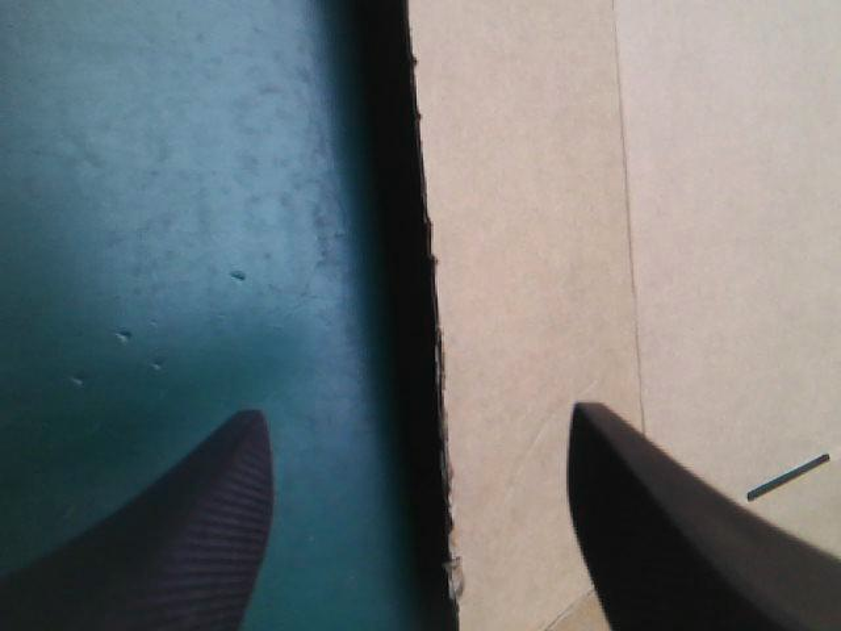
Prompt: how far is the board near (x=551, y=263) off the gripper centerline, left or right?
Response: right: 4.3 cm

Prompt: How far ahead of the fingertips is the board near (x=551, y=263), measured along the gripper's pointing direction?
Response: approximately 9.5 cm

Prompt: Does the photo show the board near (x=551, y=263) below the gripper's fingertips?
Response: no

